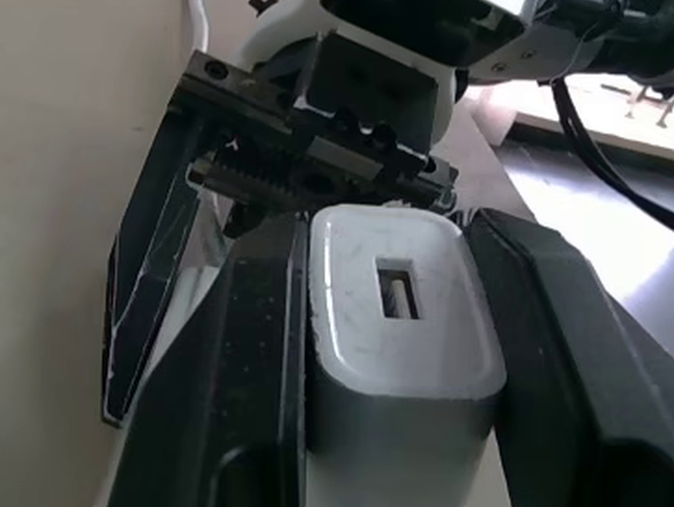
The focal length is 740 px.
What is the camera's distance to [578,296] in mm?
76

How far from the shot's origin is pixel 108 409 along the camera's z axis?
0.15 meters

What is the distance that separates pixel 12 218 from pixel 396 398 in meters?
0.19

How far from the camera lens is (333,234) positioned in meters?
0.10

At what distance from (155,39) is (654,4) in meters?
0.23

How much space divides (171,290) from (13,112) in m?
0.15

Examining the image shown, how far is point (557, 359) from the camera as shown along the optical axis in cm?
6.9

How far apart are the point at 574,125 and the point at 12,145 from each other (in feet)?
0.78

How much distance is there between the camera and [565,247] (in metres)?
0.09

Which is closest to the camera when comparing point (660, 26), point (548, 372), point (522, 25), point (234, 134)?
point (548, 372)

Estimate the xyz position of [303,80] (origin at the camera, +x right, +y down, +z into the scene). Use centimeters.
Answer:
(-0.8, -4.2, 17.4)

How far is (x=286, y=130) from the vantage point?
0.567 feet

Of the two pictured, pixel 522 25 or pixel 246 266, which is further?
pixel 522 25

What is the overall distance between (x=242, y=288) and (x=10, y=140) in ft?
0.70

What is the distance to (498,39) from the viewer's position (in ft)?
0.49

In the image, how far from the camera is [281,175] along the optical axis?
18.2cm

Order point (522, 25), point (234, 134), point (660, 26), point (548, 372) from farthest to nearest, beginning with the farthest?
point (660, 26) > point (234, 134) > point (522, 25) > point (548, 372)

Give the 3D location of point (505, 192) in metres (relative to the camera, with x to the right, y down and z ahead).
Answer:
(0.088, -0.032, 0.383)

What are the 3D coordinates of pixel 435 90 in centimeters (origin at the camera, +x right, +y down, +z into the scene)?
(2.5, -4.1, 18.1)

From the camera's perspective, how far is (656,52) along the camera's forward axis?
0.925 feet

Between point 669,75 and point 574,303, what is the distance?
253mm

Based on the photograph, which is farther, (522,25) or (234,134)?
(234,134)

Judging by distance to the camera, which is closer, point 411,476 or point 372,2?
point 411,476
